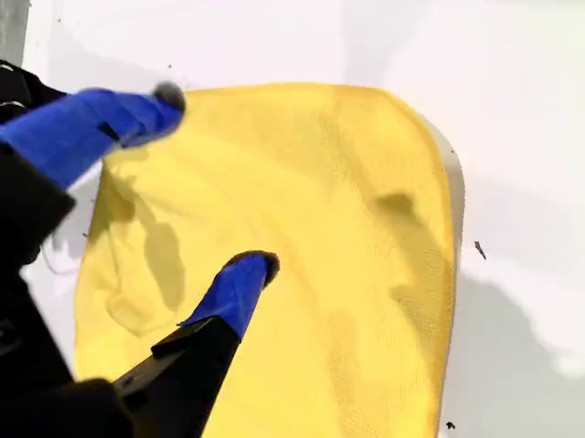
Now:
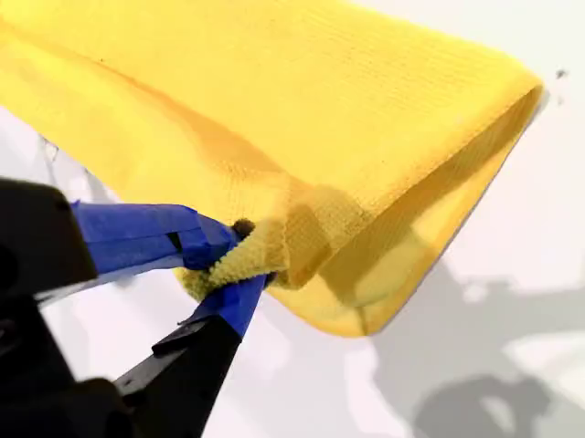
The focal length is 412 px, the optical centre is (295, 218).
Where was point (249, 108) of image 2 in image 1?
[254, 408]
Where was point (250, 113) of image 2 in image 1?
[255, 413]
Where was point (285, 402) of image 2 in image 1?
out of view
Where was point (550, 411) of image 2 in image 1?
out of view
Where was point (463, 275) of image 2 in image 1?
out of view
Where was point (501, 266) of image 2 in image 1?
out of view
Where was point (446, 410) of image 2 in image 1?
out of view
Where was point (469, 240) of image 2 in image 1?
out of view
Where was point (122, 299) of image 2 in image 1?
out of view
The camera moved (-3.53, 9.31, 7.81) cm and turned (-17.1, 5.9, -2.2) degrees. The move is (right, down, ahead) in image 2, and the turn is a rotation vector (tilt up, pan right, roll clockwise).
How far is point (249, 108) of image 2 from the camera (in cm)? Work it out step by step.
In image 1: (254, 408)
Lens distortion: small
With the camera's turn undone = (254, 408) rotated by (17.1, -5.9, 2.2) degrees = (211, 273)
Disparity in y = 273 - 108 = 165 px
Pixels from centre = 273 - 218 = 55 px
Depth = (focal length * move down - pixels from centre * move ahead) / disparity = (412 * 9.31 - 55 * 7.81) / 165 = (3835.72 - 429.55) / 165 = 3406.17 / 165 = 20.6 cm
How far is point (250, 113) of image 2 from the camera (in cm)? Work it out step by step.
In image 1: (255, 413)
Lens distortion: small
With the camera's turn undone = (255, 413) rotated by (17.1, -5.9, 2.2) degrees = (212, 277)
Disparity in y = 277 - 113 = 164 px
Pixels from centre = 277 - 218 = 59 px
Depth = (focal length * move down - pixels from centre * move ahead) / disparity = (412 * 9.31 - 59 * 7.81) / 164 = (3835.72 - 460.79) / 164 = 3374.93 / 164 = 20.6 cm
